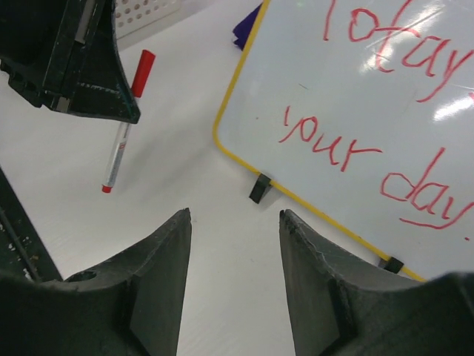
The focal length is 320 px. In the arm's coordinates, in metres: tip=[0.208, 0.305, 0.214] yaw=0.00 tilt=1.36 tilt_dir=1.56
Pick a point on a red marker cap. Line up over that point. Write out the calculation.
Red marker cap: pixel (147, 59)
Going straight down, the gripper lands at: (227, 284)
Error right in the picture ≈ -0.074 m
Error up in the picture ≈ 0.161 m
Picture right, in the arm's axes = (cos(yaw), sin(yaw)) = (cos(0.00), sin(0.00)) = (1.000, 0.000)
Picture up, in the arm's axes = (-sin(yaw), cos(yaw)) = (0.000, 1.000)
Move = error right × picture right + error up × picture up = -0.074 × (1.000, 0.000) + 0.161 × (0.000, 1.000) = (-0.074, 0.161) m
Goal = tip + move = (0.208, 0.305) + (-0.074, 0.161) = (0.134, 0.466) m
Length of the move = √((-0.074)² + 0.161²) = 0.177 m
Lined up to begin with (within 0.02 m)? 0.177 ≥ 0.02, so no
